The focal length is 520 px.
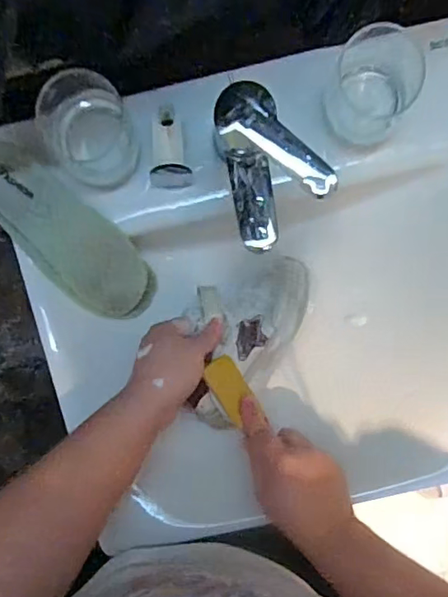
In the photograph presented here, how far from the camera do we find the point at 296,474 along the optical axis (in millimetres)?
436

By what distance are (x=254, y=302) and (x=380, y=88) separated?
0.22 m

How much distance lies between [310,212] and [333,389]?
0.19 meters

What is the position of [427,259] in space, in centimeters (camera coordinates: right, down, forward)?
(21.1, -3.2, 55.1)

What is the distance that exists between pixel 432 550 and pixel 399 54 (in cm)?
127.9

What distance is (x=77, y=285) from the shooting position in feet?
1.75

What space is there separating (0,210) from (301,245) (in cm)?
30.0

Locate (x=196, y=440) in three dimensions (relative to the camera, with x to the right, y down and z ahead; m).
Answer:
(-0.030, 0.162, 0.558)

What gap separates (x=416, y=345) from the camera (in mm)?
558

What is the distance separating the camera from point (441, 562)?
1295 mm

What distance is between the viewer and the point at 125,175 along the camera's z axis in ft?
1.74

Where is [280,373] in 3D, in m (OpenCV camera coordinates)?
(0.067, 0.095, 0.602)

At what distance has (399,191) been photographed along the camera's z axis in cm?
55.3

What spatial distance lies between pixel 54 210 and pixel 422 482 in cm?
45.6

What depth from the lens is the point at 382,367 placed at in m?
0.57

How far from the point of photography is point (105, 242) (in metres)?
0.54

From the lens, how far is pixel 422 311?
1.822 ft

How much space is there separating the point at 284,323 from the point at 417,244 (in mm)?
160
